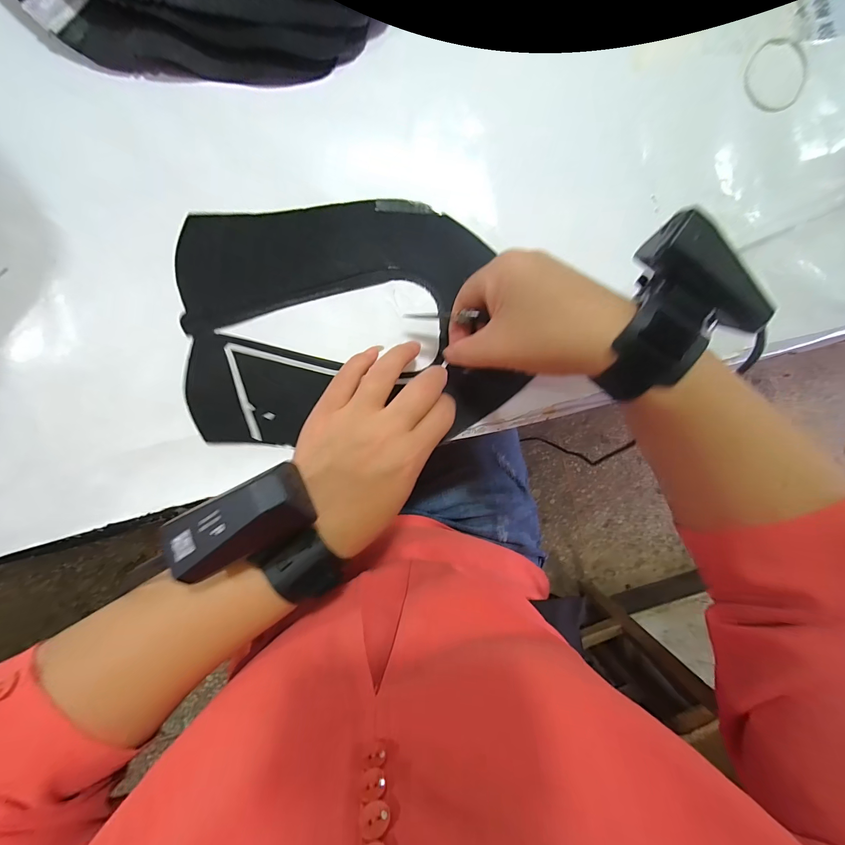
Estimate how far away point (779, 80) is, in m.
0.303
